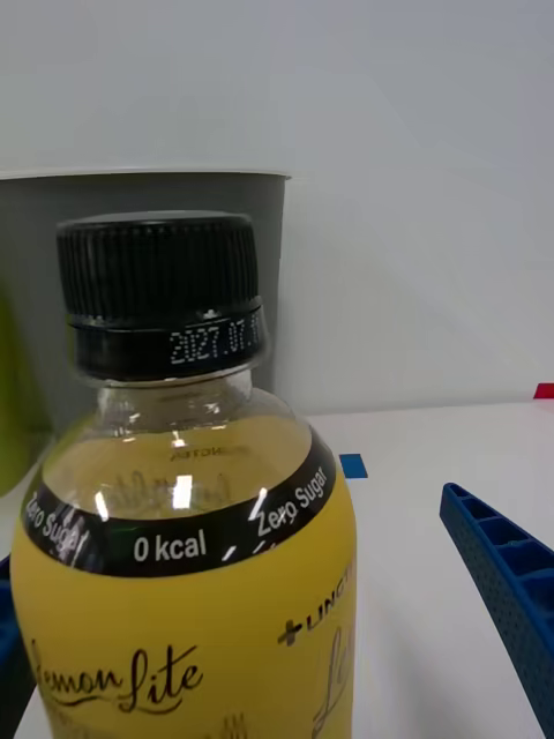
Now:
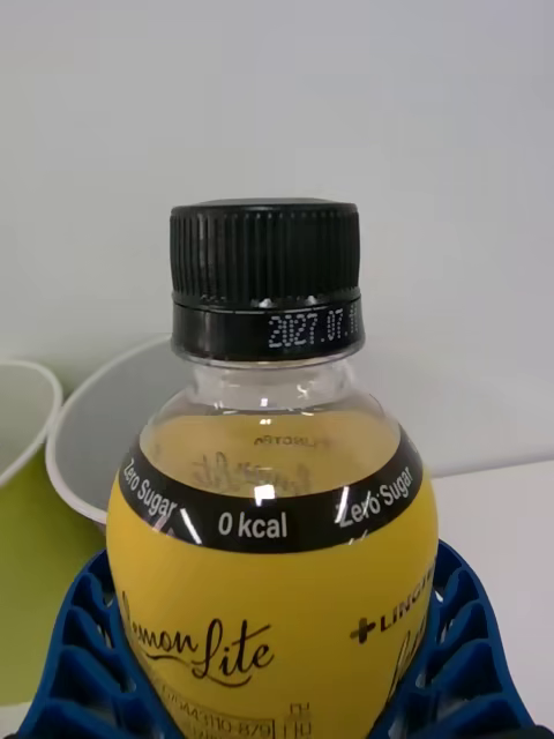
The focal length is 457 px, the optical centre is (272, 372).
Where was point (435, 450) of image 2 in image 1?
[386, 375]
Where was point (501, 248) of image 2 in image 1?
[440, 135]
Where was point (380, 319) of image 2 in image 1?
[328, 198]
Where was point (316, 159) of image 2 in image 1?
[273, 19]
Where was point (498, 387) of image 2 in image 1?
[447, 298]
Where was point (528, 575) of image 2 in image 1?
[478, 472]
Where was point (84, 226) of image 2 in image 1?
[59, 57]
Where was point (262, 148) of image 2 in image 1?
[226, 0]
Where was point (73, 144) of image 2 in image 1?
out of view
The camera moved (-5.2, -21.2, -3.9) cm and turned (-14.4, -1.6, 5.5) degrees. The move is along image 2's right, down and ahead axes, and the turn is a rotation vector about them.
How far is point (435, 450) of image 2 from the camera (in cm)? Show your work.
Same point in image 1: (386, 375)
Lens distortion: small
With the camera's turn undone = (386, 375) rotated by (14.4, 1.6, -5.5) degrees = (398, 245)
Disparity in y = 245 - 450 = -205 px
Pixels from centre = 245 - 372 = -127 px
Depth = (focal length * move down - pixels from centre * move ahead) / disparity = (457 * (-21.2) - (-127) * (-3.9)) / (-205) = (-9688.4 - 495.3) / (-205) = -10183.7 / (-205) = 49.7 cm
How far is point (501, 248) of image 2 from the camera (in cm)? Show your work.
Same point in image 1: (440, 135)
Lens distortion: small
With the camera's turn undone = (440, 135) rotated by (14.4, 1.6, -5.5) degrees = (455, -61)
Disparity in y = -61 - 248 = -309 px
Pixels from centre = -61 - 372 = -433 px
Depth = (focal length * move down - pixels from centre * move ahead) / disparity = (457 * (-21.2) - (-433) * (-3.9)) / (-309) = (-9688.4 - 1688.7) / (-309) = -11377.1 / (-309) = 36.8 cm
